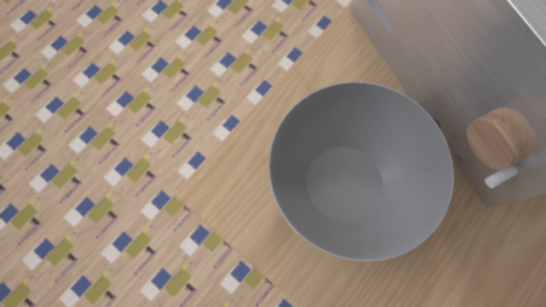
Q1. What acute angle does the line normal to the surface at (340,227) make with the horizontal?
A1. 51 deg.

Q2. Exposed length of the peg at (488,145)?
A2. 1.8 cm.

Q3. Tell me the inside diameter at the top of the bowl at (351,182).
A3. 12.1 cm.

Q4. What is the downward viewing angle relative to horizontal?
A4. 74 deg.

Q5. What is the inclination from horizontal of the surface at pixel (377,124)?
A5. 56 deg.

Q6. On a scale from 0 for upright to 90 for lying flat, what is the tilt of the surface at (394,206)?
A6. 46 deg.

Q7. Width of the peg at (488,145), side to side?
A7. 3.5 cm.

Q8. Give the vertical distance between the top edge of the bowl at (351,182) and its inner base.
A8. 6.0 cm.

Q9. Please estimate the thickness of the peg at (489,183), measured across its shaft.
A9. 0.7 cm.

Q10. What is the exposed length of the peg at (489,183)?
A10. 2.0 cm.

